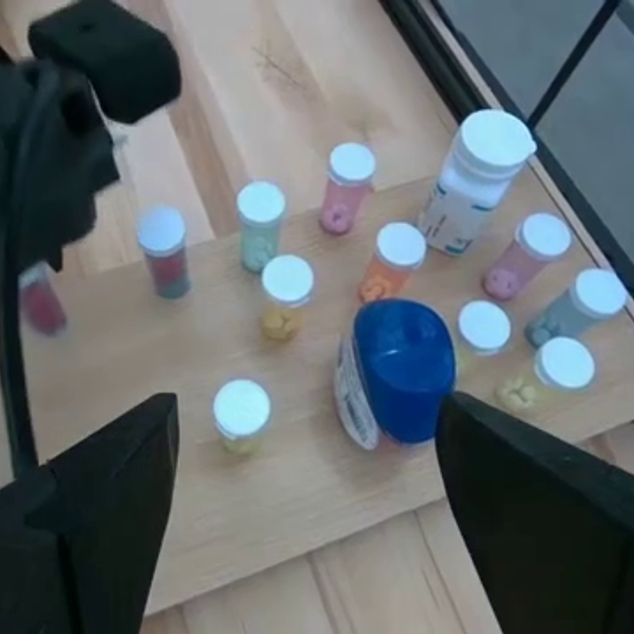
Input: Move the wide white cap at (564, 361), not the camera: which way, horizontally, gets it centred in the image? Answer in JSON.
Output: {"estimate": "left"}
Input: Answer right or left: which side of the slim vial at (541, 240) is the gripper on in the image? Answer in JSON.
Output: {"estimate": "left"}
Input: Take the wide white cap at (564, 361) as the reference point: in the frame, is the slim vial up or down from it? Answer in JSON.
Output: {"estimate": "up"}
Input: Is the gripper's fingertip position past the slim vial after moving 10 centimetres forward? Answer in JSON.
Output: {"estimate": false}
